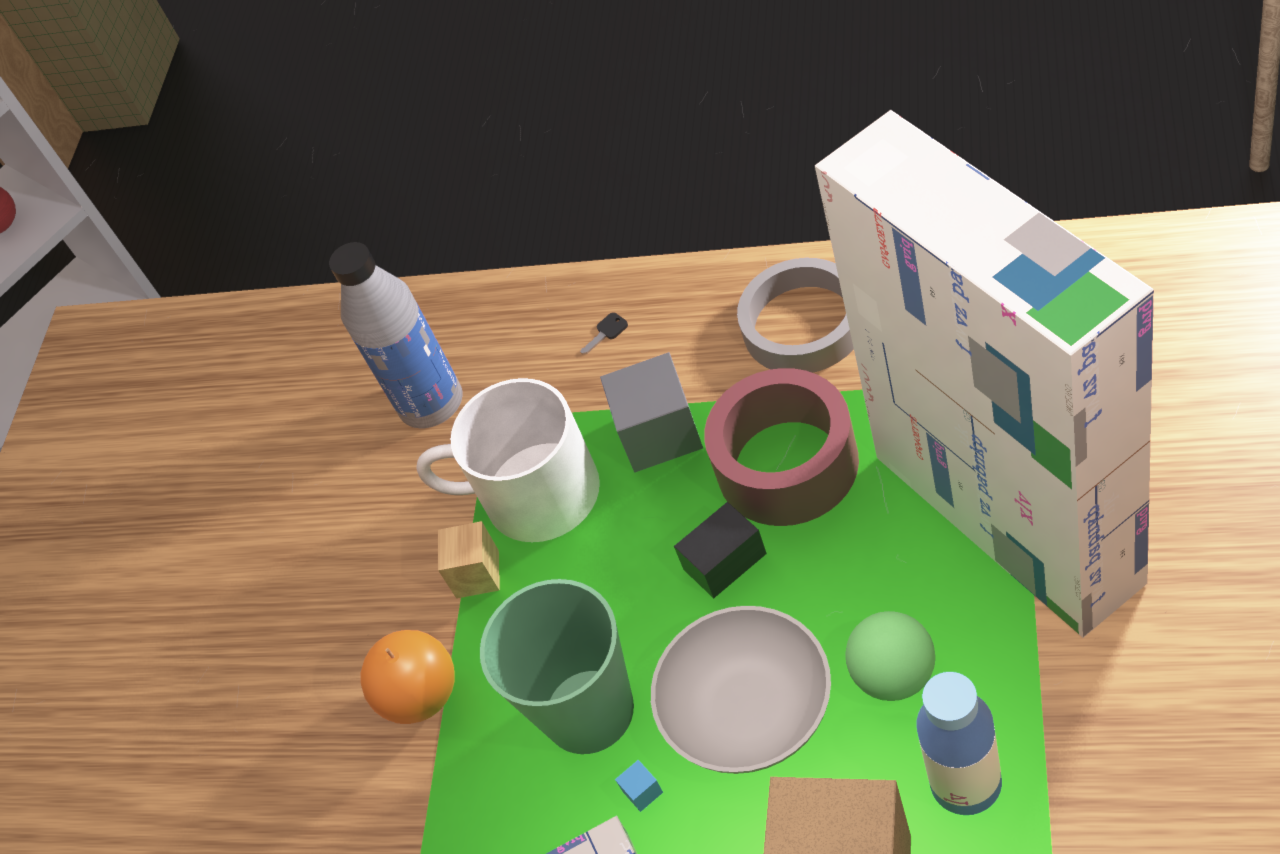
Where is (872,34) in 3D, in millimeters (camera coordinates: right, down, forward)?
(398, -671, 2807)

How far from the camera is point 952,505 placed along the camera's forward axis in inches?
43.32

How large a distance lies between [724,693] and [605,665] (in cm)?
11.4

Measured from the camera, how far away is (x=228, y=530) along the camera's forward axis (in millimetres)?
1273

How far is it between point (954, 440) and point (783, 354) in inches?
8.70

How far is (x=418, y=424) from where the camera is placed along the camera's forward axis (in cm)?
128.3

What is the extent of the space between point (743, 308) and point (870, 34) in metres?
1.69

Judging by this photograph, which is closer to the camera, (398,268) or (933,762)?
(933,762)

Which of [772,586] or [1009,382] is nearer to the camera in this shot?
[1009,382]

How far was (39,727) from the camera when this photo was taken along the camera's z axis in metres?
1.21

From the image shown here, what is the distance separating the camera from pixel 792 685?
42.41 inches

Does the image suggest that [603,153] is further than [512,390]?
Yes

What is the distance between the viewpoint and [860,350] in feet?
3.48

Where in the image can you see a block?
(639, 785)

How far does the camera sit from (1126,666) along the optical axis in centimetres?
103.6

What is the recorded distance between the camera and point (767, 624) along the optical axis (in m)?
1.09

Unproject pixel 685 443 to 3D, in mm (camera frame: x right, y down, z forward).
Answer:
(33, 12, 1200)

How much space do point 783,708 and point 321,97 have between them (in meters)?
2.25
